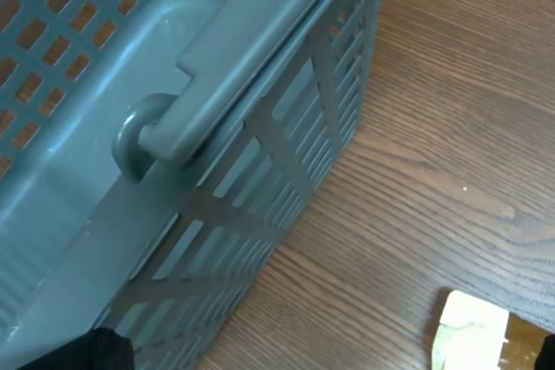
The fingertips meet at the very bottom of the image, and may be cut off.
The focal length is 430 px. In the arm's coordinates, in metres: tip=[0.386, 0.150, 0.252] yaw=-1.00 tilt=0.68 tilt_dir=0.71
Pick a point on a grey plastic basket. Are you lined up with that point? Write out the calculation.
Grey plastic basket: pixel (162, 62)
Going straight down, the gripper lands at: (361, 313)
Gap right in the picture ≈ -0.180 m
Gap up in the picture ≈ 0.221 m
Picture right, in the arm's axes = (cos(yaw), sin(yaw)) = (cos(-1.00), sin(-1.00)) = (0.540, -0.841)
Picture up, in the arm's axes = (-sin(yaw), cos(yaw)) = (0.841, 0.540)
Move = gap right × picture right + gap up × picture up = -0.180 × (0.540, -0.841) + 0.221 × (0.841, 0.540) = (0.089, 0.271) m
New position = tip + move = (0.386, 0.150) + (0.089, 0.271) = (0.475, 0.421) m
Length of the move = √(0.089² + 0.271²) = 0.285 m
Lined up (within 0.02 m)? 0.285 ≥ 0.02, so no
